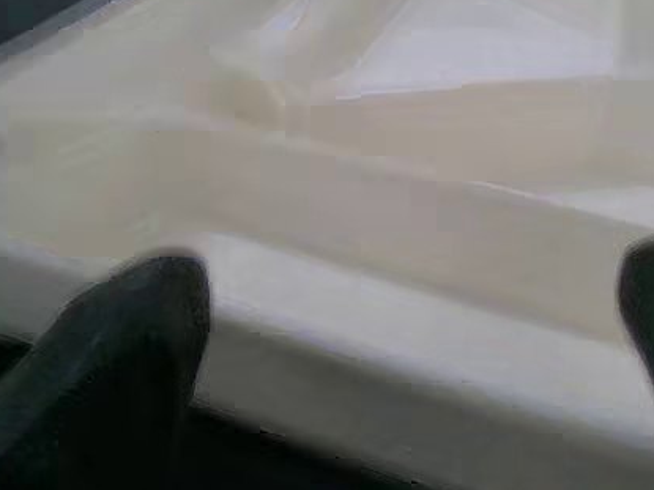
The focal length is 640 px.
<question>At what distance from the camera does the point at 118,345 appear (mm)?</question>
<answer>72</answer>
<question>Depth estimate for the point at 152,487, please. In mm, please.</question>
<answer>79</answer>
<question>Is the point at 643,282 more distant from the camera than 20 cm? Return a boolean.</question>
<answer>false</answer>
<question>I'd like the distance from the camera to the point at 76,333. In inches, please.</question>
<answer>2.8</answer>
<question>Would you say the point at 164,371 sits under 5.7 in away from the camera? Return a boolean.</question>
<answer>true</answer>
